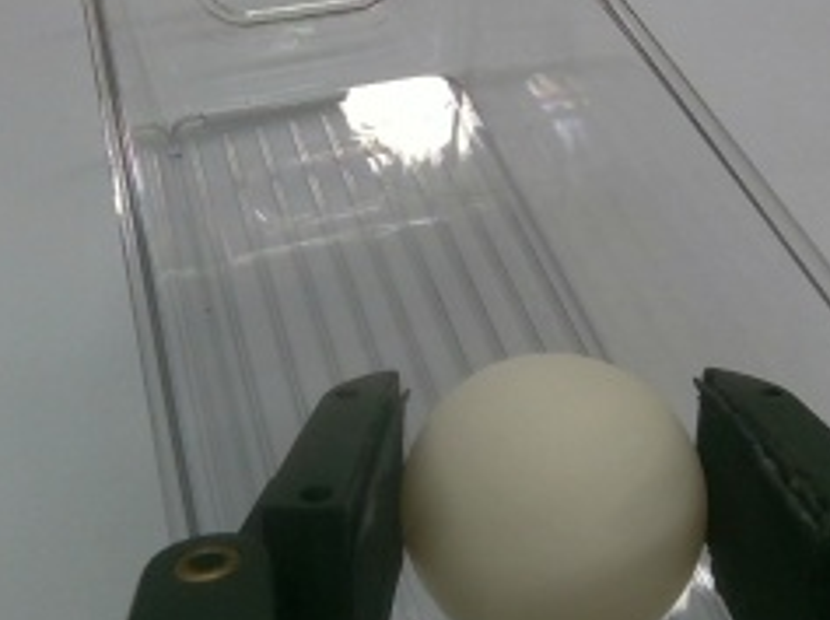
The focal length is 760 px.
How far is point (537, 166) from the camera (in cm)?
22.3
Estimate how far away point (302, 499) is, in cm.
7.5
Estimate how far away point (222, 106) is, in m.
0.224
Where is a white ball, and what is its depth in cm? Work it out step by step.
Position in the image: (551, 467)
Endpoints: (404, 506), (702, 506)
Apparent size = 702 - 404 = 298 px
Actual size ≈ 3.4 cm
Distance = focal length * actual size / apparent size = 760 * 3.4 / 298 = 8.7 cm
